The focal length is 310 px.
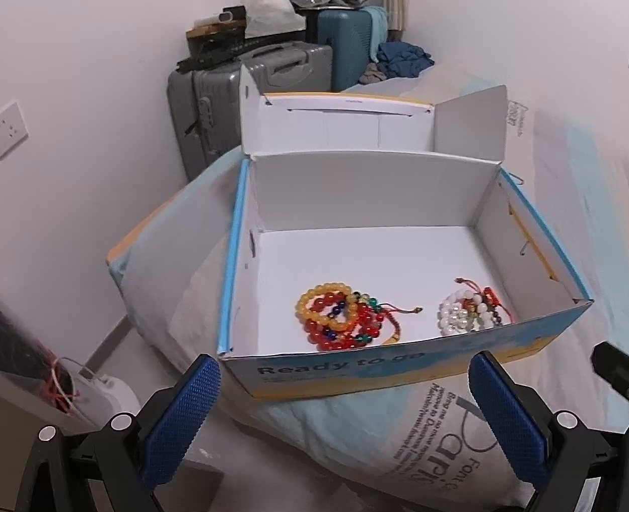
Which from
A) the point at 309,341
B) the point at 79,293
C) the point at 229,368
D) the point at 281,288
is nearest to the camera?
the point at 229,368

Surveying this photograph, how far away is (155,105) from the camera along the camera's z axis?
69.4 cm

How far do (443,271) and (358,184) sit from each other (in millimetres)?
156

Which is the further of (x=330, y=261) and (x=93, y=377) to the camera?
(x=93, y=377)

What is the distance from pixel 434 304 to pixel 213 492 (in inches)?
28.53

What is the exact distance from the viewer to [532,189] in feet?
1.844

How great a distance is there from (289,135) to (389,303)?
1.185ft

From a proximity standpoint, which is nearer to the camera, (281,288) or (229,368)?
(229,368)

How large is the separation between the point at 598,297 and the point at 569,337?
0.467 feet

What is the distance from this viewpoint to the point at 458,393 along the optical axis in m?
0.274

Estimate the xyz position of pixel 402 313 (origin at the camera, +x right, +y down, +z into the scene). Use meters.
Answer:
(0.100, 0.064, 0.338)

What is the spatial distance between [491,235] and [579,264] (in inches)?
8.88

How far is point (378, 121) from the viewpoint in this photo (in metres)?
0.545

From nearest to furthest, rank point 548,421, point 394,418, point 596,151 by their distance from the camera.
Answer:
point 548,421 → point 394,418 → point 596,151

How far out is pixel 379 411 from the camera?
0.275 metres

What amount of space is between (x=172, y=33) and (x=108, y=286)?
74.2 cm

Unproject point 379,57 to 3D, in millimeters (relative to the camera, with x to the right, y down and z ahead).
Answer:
(231, -766, 994)

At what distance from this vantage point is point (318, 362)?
205 millimetres

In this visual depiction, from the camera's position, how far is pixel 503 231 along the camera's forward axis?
36.3cm

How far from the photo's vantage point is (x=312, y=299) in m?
0.347

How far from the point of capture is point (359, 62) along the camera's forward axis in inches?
37.23

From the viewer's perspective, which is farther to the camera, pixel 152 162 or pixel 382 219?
pixel 152 162

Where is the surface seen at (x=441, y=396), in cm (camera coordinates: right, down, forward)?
(12.9, 14.3, 27.4)
